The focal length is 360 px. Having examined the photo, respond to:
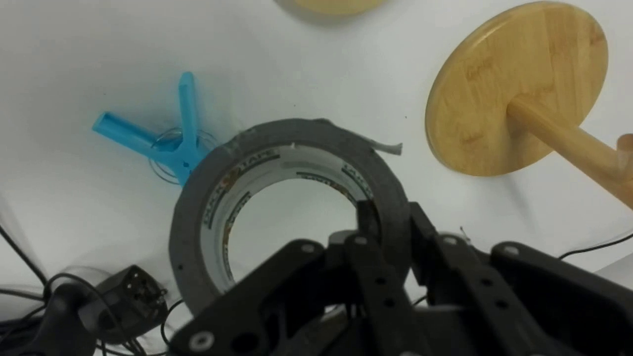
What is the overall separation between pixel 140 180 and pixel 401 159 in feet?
0.80

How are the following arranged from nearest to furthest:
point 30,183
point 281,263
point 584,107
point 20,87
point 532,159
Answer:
point 281,263 → point 20,87 → point 30,183 → point 584,107 → point 532,159

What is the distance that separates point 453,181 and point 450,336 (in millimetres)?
326

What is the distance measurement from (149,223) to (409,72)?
0.28 meters

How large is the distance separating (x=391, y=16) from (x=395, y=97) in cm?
6.8

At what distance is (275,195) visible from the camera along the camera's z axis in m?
0.36

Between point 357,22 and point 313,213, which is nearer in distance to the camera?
point 357,22

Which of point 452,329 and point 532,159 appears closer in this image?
point 452,329

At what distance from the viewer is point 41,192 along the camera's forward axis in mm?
310

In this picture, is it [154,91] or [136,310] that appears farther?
[136,310]

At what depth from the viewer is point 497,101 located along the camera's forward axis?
32.3 cm

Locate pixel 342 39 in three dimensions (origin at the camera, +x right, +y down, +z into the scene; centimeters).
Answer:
(1.9, -10.8, 27.9)

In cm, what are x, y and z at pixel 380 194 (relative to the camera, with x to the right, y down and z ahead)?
(2.7, 0.6, 15.6)

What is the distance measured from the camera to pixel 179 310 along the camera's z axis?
0.43m

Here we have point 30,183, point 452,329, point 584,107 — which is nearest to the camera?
point 452,329

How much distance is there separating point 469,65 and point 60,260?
1.381ft

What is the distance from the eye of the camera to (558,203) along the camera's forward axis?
0.44m

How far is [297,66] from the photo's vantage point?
0.29 meters

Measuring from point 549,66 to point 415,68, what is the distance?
117 mm

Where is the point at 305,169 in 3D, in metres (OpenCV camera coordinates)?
(-0.006, -0.005, 0.178)

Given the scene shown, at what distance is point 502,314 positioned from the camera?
0.08 meters

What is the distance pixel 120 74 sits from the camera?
266 mm

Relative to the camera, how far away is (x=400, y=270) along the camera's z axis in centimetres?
14.8
